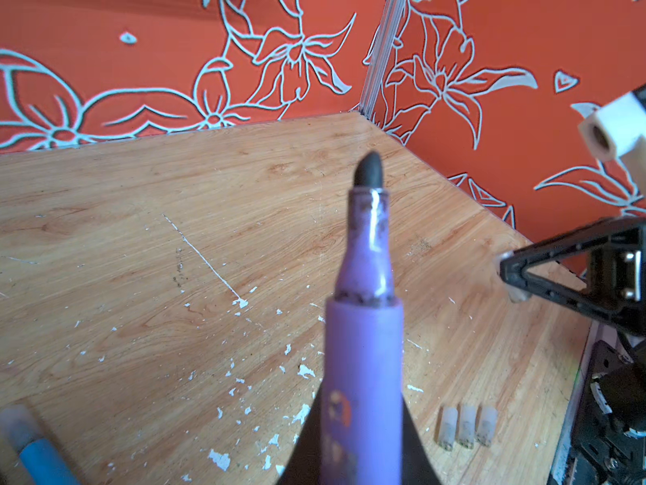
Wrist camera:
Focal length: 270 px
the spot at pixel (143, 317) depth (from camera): 312 millimeters
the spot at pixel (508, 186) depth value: 607 millimeters
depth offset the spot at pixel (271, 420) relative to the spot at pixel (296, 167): -274 millimeters
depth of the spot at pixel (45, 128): 457 millimeters
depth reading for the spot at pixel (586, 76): 442 millimeters
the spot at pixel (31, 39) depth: 393 millimeters
